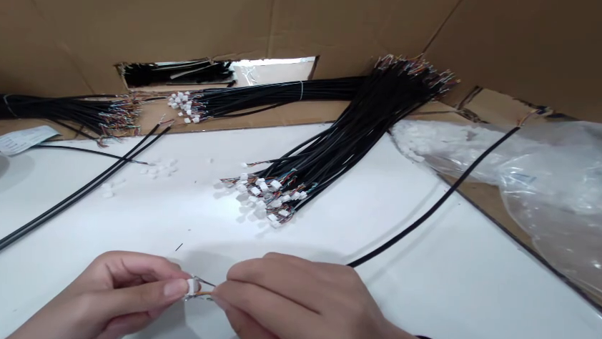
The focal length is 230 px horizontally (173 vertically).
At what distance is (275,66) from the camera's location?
2.111 feet

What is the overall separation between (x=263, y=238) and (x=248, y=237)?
0.054 feet

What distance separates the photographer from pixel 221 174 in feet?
1.002

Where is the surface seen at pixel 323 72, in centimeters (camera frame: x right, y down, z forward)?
(4.2, -28.2, 54.0)

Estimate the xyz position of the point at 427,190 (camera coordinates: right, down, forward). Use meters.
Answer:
(0.159, 0.038, 0.360)

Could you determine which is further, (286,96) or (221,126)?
(286,96)

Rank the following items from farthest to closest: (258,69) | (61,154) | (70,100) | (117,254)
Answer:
(258,69), (70,100), (61,154), (117,254)

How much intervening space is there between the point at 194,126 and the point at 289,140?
17.1 centimetres

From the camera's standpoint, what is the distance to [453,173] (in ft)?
1.197

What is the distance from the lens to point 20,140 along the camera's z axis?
0.834 ft

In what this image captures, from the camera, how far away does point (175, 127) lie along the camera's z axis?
14.17 inches

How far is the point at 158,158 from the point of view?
11.71 inches

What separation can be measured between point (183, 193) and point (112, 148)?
0.564 ft

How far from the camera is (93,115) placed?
0.301 meters

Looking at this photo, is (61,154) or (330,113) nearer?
(61,154)

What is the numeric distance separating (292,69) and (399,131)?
1.274 feet

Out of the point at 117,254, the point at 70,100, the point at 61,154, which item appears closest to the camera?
the point at 117,254

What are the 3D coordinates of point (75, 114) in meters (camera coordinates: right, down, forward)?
(-0.380, -0.128, 0.301)

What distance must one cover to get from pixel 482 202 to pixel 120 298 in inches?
16.13

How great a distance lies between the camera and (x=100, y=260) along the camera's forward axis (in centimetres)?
13.0

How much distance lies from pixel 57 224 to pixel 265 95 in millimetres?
430

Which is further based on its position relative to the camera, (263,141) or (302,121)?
(302,121)

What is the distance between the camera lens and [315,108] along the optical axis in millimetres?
486
